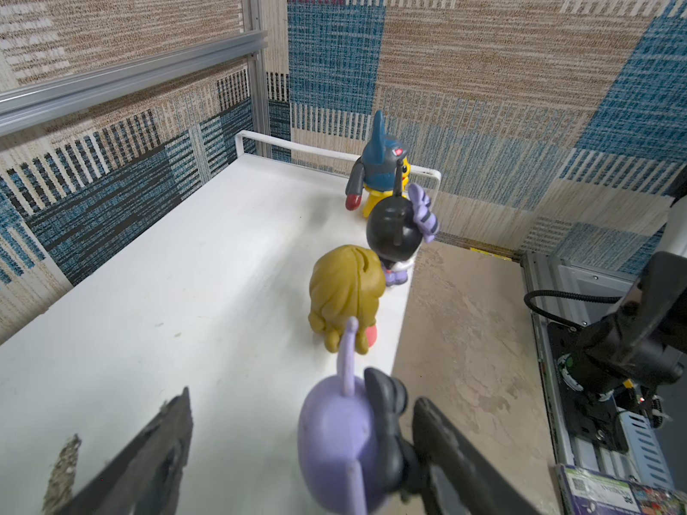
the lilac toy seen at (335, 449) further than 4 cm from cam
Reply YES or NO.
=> YES
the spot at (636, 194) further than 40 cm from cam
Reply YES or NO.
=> YES
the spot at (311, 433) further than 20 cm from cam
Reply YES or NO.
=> NO
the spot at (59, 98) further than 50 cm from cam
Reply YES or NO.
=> NO
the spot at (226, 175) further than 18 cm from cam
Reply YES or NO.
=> YES
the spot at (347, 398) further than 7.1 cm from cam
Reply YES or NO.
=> YES
